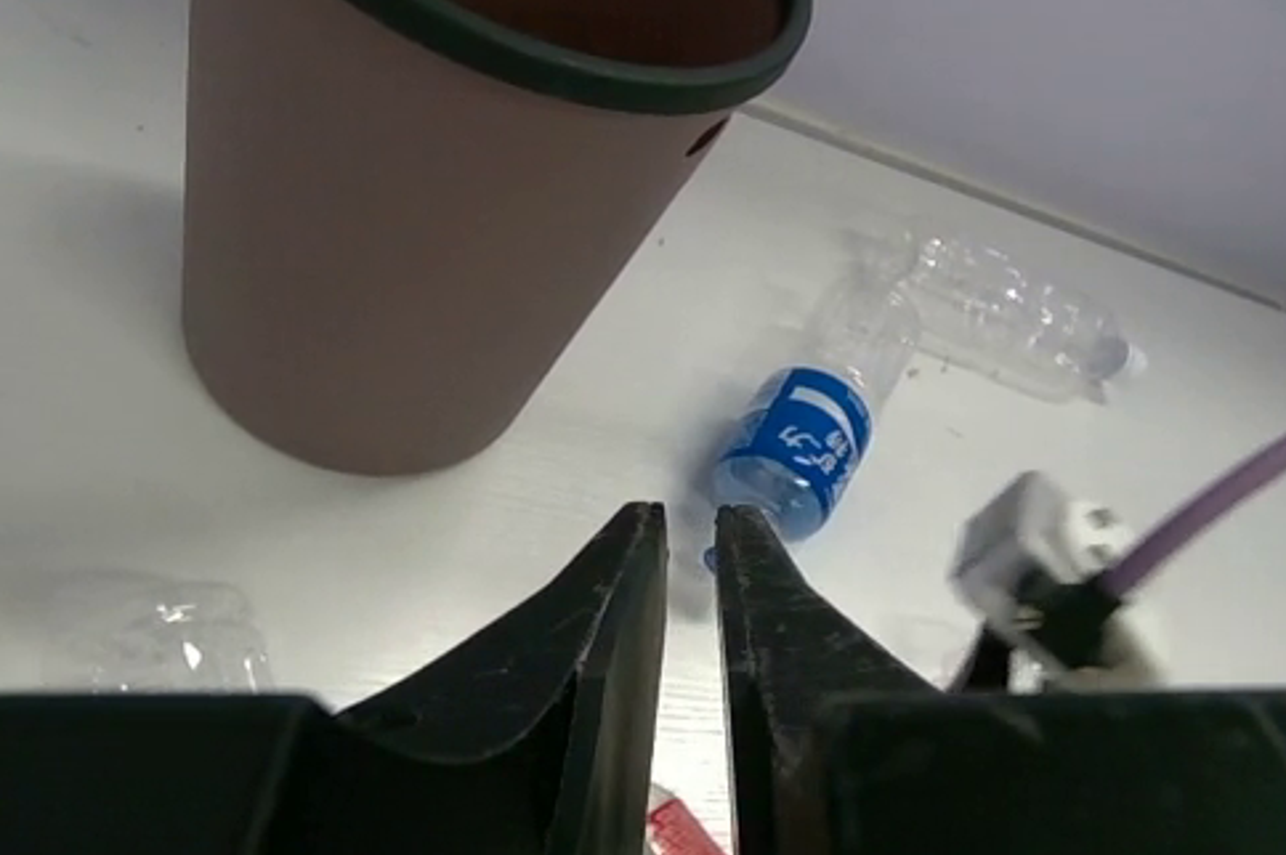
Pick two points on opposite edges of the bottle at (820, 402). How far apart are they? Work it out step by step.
Real span ~ 5.9 cm
Endpoints: (771, 375), (873, 432)
Apparent span = sqrt((873 - 771)**2 + (432 - 375)**2) = 117 px
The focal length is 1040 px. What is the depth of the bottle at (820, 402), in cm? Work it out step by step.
Distance = focal length * real span / apparent span = 1040 * 5.9 / 117 = 52.4 cm
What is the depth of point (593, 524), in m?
0.485
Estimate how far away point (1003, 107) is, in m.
0.807
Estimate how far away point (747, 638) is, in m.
0.093
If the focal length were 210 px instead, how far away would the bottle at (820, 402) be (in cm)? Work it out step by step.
Distance = focal length * real span / apparent span = 210 * 5.9 / 117 = 10.6 cm
